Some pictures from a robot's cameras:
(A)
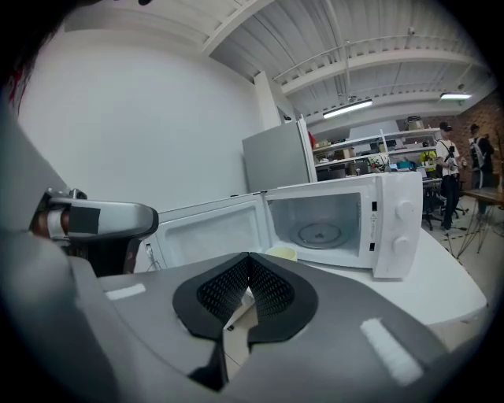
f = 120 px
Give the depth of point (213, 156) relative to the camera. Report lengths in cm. 85.1 centimeters
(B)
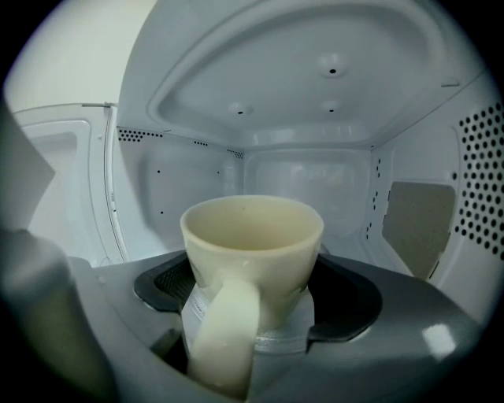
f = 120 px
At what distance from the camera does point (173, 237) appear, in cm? 17.2 centimeters
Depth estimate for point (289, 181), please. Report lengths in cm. 25.8 centimeters
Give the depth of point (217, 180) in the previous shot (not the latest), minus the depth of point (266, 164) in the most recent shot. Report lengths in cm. 58.6 centimeters
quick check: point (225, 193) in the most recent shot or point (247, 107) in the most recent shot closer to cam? Point (247, 107) in the most recent shot
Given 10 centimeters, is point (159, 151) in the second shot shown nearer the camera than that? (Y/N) N
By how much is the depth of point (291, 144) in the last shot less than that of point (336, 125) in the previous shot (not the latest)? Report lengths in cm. 212.1 centimeters
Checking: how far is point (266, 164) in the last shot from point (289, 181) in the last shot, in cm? 6.9 centimeters
